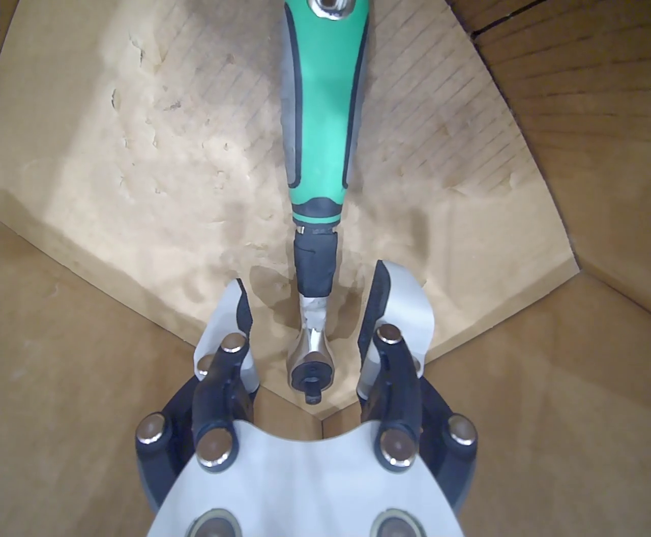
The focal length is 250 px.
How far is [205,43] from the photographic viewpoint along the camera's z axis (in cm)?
11.0

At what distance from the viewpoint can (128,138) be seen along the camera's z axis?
0.428 ft

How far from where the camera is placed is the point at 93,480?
12.2cm

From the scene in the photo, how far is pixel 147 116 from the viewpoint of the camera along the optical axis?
0.412 feet

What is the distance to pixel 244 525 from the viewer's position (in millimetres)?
48

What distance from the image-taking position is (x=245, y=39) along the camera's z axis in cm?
11.0

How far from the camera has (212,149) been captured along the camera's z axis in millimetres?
135

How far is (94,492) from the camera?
0.119m
